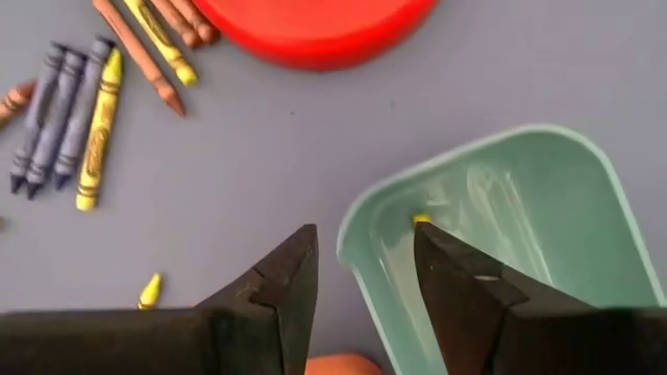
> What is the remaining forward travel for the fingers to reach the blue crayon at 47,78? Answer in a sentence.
The forward offset of the blue crayon at 47,78 from the gripper's fingertips along the approach axis is 4.0 inches.
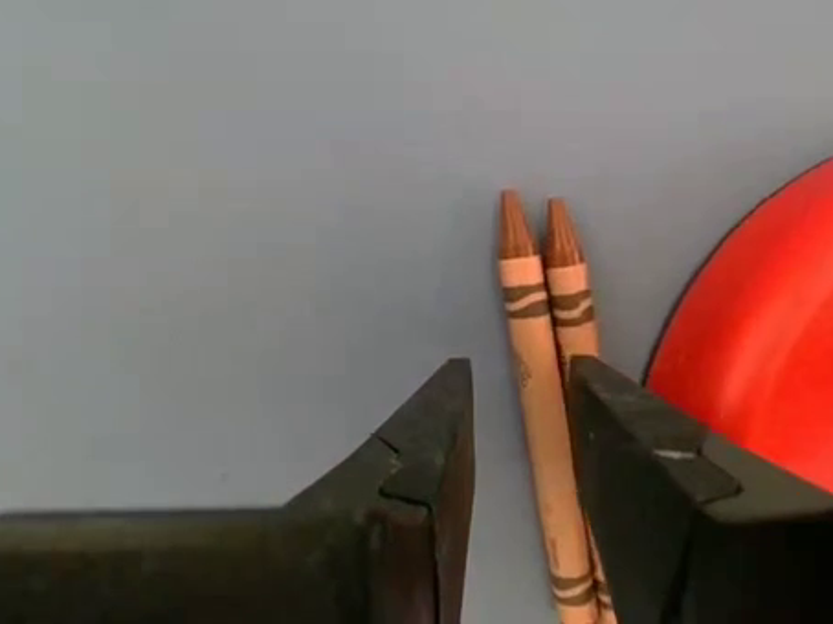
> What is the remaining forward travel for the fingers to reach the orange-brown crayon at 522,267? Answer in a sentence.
The forward offset of the orange-brown crayon at 522,267 from the gripper's fingertips along the approach axis is 0.6 inches.
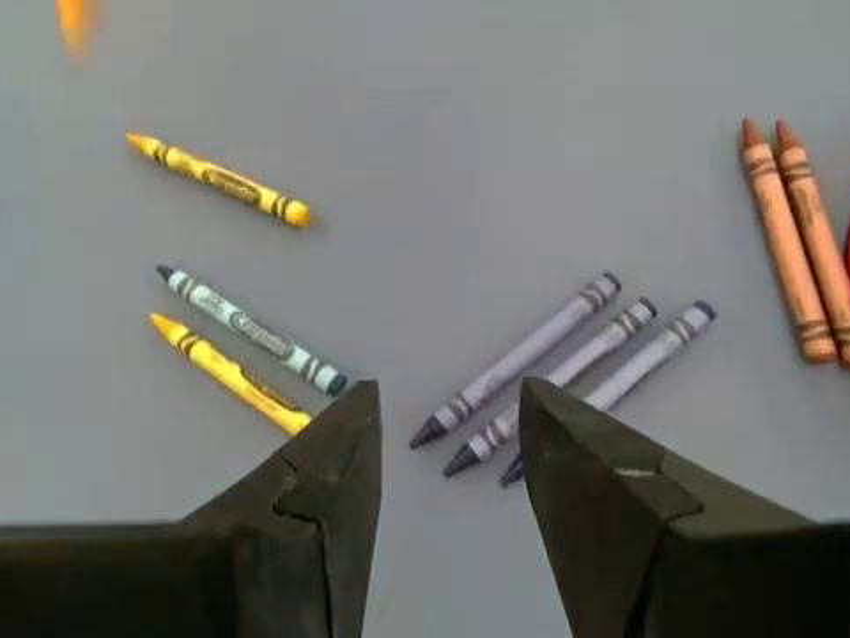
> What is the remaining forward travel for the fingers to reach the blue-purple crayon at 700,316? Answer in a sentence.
The forward offset of the blue-purple crayon at 700,316 from the gripper's fingertips along the approach axis is 3.5 inches.
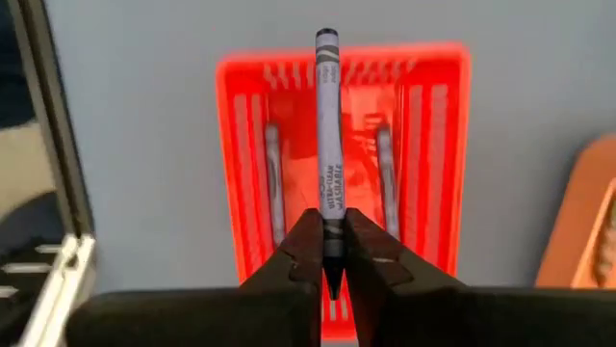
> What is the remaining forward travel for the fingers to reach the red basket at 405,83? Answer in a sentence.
The forward offset of the red basket from the gripper's fingertips along the approach axis is 3.7 inches.
